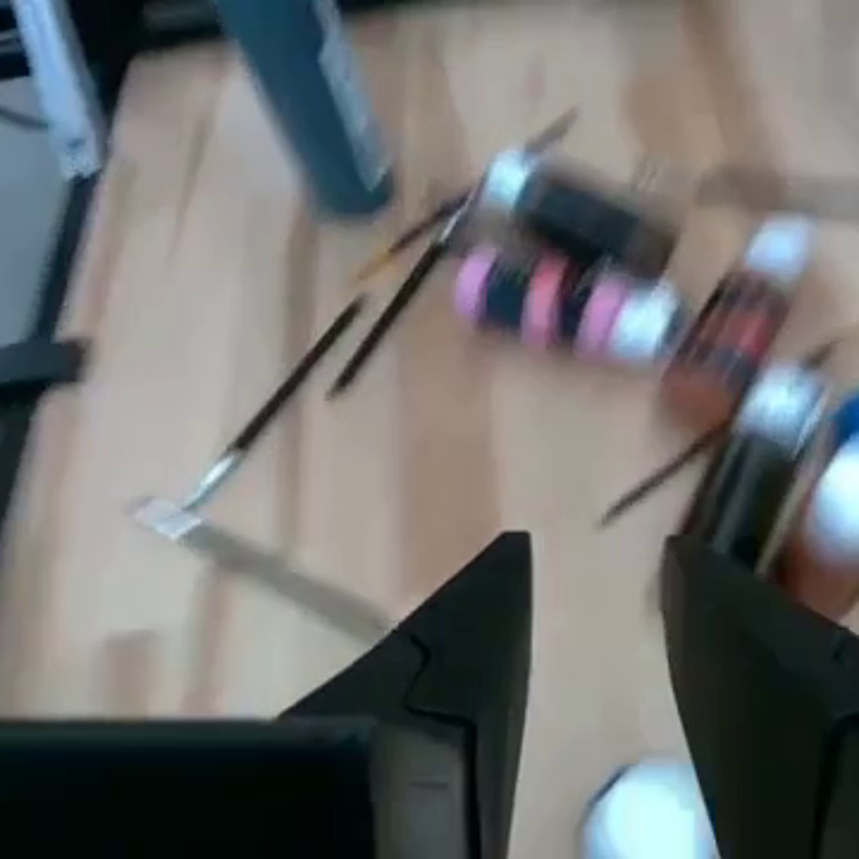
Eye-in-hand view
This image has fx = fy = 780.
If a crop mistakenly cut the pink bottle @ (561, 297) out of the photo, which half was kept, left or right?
left
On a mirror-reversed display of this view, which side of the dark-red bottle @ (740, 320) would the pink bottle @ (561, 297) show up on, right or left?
right
